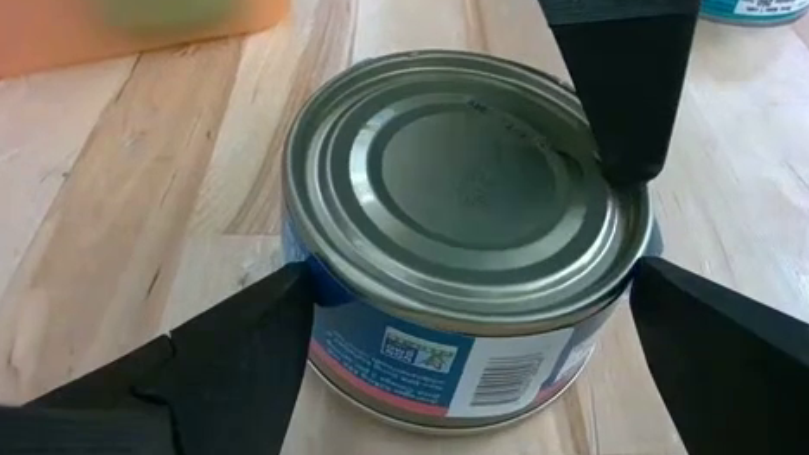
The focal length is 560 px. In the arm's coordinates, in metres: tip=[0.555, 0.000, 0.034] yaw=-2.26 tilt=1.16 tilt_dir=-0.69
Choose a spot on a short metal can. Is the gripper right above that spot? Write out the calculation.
Short metal can: pixel (453, 184)
Spot straight below the gripper: (487, 290)
Error right in the picture ≈ -0.006 m
Error up in the picture ≈ 0.018 m
Picture right, in the arm's axes = (cos(yaw), sin(yaw)) = (cos(-2.26), sin(-2.26)) = (-0.636, -0.772)
Picture up, in the arm's axes = (-sin(yaw), cos(yaw)) = (0.772, -0.636)
Move = error right × picture right + error up × picture up = -0.006 × (-0.636, -0.772) + 0.018 × (0.772, -0.636) = (0.018, -0.007) m
Goal = tip + move = (0.555, 0.000) + (0.018, -0.007) = (0.573, -0.007) m
Length of the move = √(0.018² + (-0.007)²) = 0.019 m
Lined up (within 0.02 m)? 0.019 < 0.02, so yes
